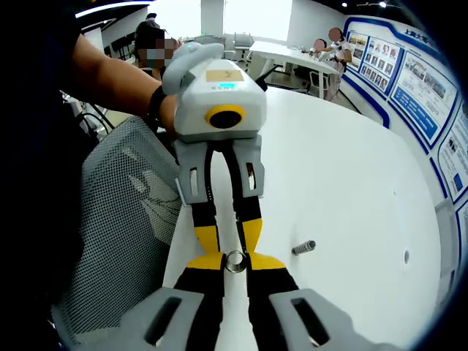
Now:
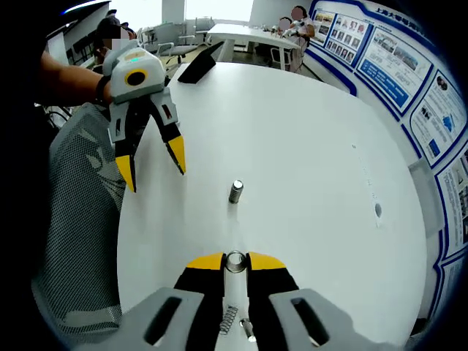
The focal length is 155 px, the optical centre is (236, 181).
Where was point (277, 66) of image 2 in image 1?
[316, 92]
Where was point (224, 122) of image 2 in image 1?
[287, 164]
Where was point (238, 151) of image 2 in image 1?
[301, 200]
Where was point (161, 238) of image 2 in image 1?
hidden
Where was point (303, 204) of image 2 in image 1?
[351, 257]
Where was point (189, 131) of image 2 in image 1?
hidden
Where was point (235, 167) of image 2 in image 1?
[298, 218]
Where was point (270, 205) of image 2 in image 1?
[326, 258]
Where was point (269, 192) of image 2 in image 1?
[326, 246]
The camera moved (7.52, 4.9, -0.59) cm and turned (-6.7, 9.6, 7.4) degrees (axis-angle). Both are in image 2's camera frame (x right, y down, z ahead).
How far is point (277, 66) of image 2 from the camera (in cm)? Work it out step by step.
Match in image 1: (316, 92)
Lens distortion: too large to triangulate
Estimated depth ≈ 176.9 cm
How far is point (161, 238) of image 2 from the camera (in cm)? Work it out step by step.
Match in image 1: hidden, so can't triangulate
Estimated depth ≈ 20.8 cm
